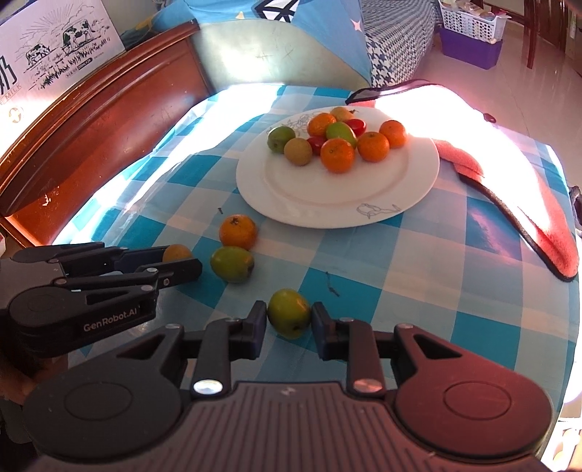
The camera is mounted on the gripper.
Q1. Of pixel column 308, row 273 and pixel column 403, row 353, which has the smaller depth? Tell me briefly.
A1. Pixel column 403, row 353 is closer to the camera.

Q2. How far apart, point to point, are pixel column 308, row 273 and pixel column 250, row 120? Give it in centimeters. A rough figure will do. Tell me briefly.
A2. Somewhere around 28 centimetres.

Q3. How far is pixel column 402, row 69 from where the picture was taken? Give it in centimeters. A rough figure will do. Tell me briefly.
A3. Close to 50 centimetres.

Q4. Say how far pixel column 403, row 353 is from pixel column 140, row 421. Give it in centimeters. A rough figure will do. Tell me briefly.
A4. Straight line: 7 centimetres.

